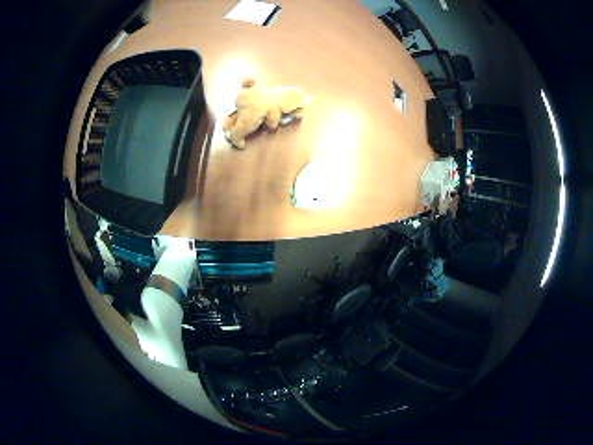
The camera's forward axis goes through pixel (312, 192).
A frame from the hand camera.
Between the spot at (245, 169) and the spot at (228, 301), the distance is 0.52 meters.
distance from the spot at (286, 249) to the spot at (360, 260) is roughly 1.26 meters
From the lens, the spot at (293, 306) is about 1.37 meters away.
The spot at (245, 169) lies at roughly 0.30 meters from the camera.
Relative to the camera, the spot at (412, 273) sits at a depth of 1.48 meters.
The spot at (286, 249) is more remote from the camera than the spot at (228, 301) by 0.86 meters.
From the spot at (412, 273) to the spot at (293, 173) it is 2.22 meters.
